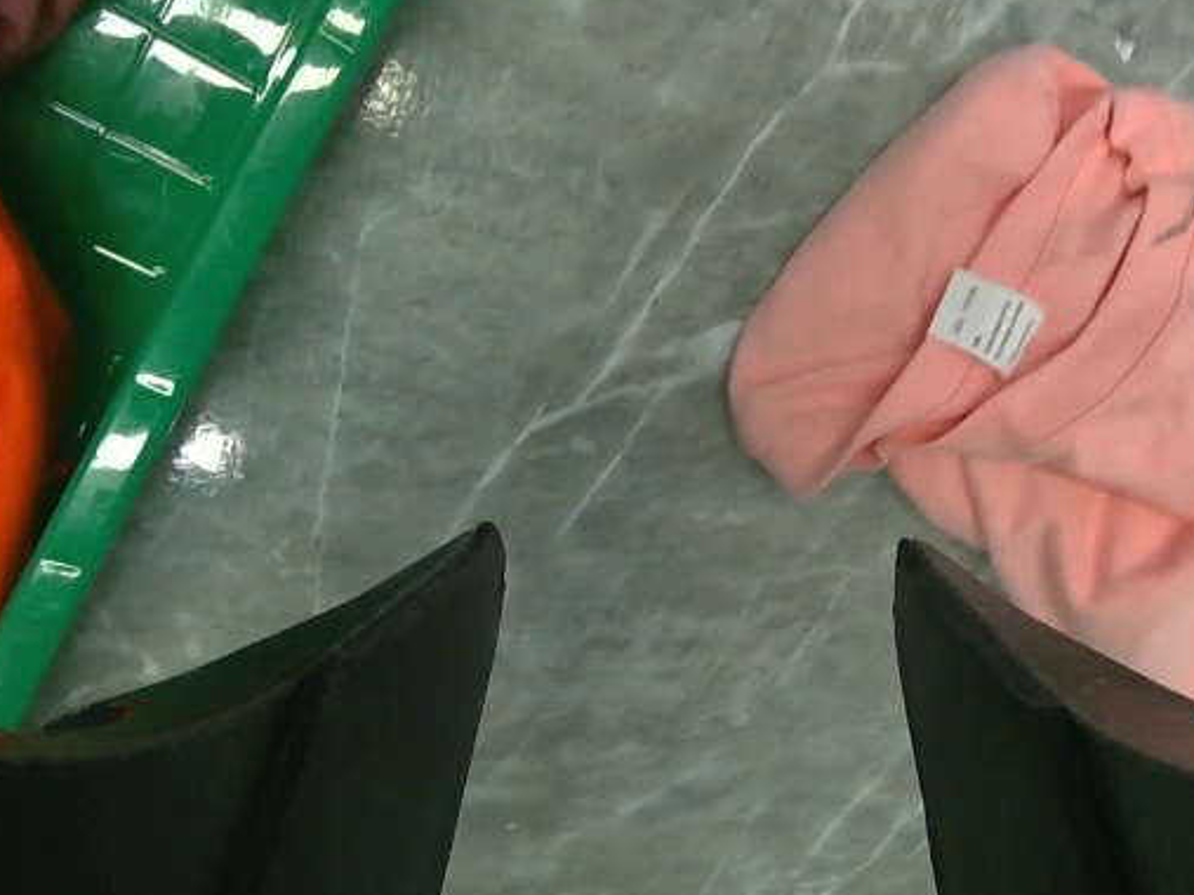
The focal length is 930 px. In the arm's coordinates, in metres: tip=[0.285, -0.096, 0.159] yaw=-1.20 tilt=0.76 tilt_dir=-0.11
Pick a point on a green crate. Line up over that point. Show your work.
Green crate: pixel (149, 151)
Where the gripper would land: (522, 405)
Offset right in the image ≈ -0.091 m
Offset up in the image ≈ 0.071 m
Image right, in the arm's axes = (cos(yaw), sin(yaw)) = (cos(-1.20), sin(-1.20)) = (0.362, -0.932)
Image up, in the arm's axes = (-sin(yaw), cos(yaw)) = (0.932, 0.362)
Move = offset right × image right + offset up × image up = -0.091 × (0.362, -0.932) + 0.071 × (0.932, 0.362) = (0.033, 0.111) m
Goal = tip + move = (0.285, -0.096) + (0.033, 0.111) = (0.318, 0.015) m
Distance to move = √(0.033² + 0.111²) = 0.116 m
Already lined up (within 0.02 m)? 0.116 ≥ 0.02, so no
